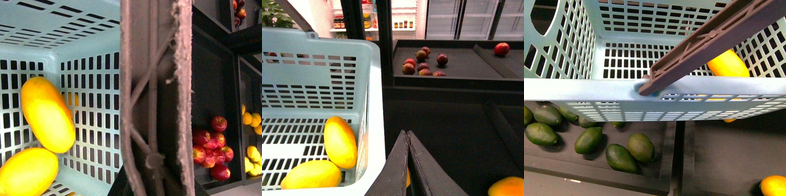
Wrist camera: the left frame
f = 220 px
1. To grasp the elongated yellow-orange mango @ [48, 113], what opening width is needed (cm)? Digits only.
5.5
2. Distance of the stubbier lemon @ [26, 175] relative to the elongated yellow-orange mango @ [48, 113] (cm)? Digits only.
8.1
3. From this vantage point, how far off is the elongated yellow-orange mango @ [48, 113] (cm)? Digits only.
28.7
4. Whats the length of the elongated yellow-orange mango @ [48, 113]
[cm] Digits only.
11.0
